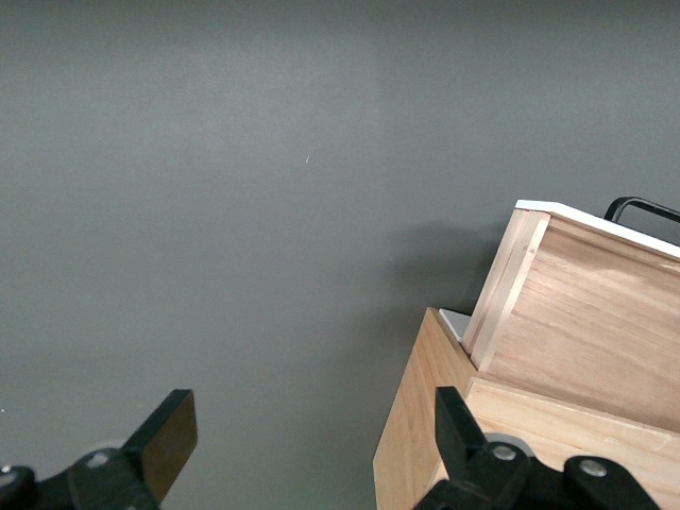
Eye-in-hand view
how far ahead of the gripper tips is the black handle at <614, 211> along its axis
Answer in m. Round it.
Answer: 0.23 metres
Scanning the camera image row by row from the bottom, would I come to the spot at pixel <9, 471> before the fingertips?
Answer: yes
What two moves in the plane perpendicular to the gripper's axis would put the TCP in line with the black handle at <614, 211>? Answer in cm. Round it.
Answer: right by 27 centimetres / up by 9 centimetres
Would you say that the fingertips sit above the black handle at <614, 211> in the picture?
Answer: no
